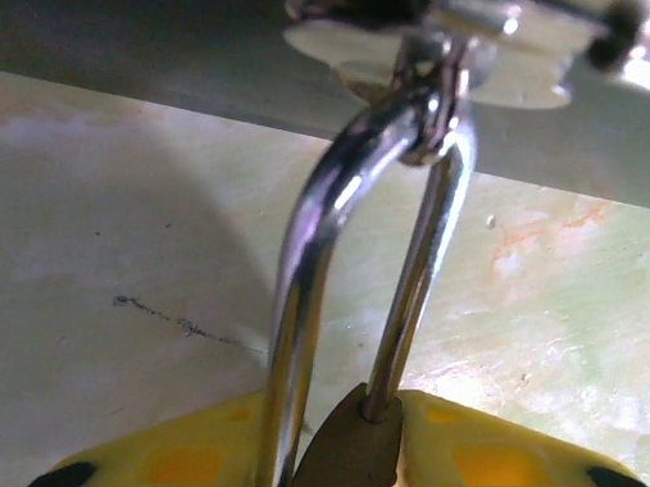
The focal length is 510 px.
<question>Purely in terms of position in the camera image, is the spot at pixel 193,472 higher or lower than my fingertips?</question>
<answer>lower</answer>
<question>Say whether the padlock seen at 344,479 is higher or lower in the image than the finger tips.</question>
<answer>lower</answer>
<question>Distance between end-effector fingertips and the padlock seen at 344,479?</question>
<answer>2.5 centimeters</answer>
